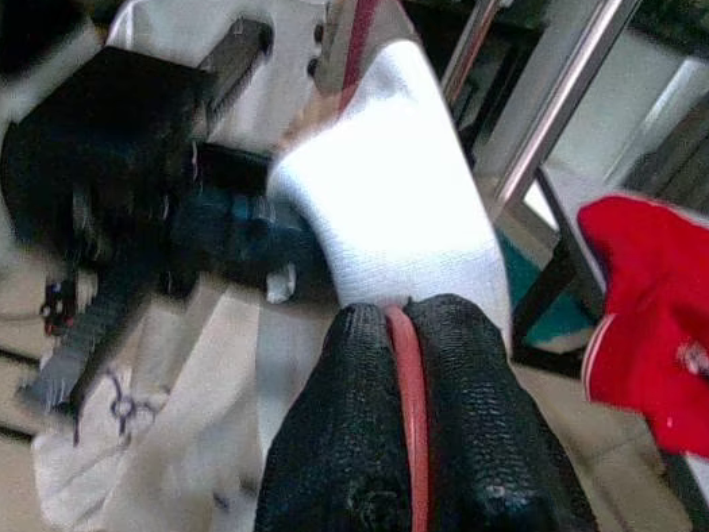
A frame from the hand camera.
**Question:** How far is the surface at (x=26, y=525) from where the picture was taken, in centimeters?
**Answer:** 81.0cm.

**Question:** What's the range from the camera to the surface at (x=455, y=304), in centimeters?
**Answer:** 9.0cm.

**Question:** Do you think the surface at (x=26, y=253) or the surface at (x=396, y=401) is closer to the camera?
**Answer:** The surface at (x=396, y=401).

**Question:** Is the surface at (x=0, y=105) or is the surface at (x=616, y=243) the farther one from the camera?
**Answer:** The surface at (x=616, y=243).

